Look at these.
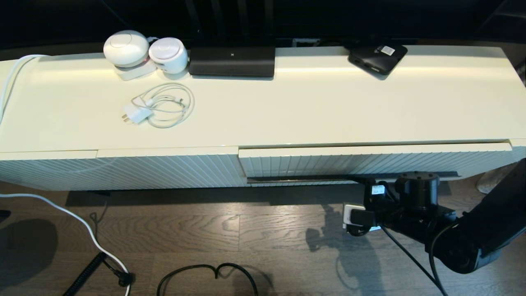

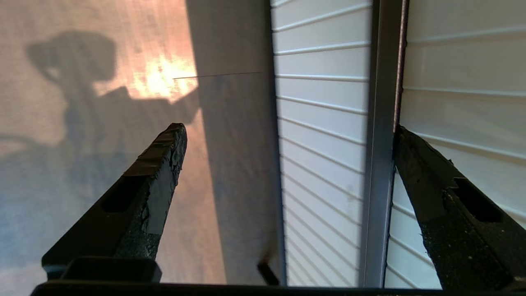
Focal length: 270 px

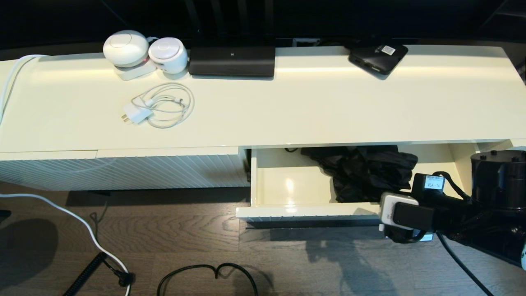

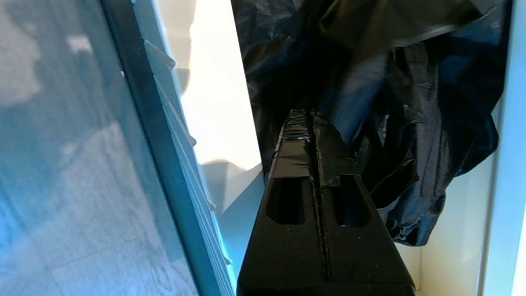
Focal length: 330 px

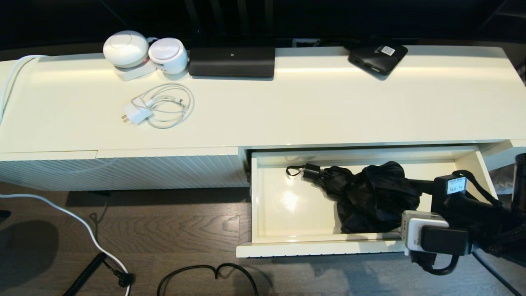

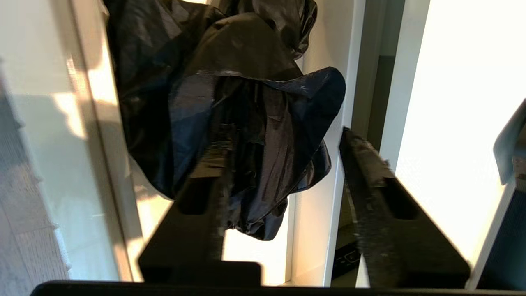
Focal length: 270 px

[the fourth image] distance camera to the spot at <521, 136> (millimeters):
152
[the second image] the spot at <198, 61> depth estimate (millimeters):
327
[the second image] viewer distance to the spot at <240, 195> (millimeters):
406
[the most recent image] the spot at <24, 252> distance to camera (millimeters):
463
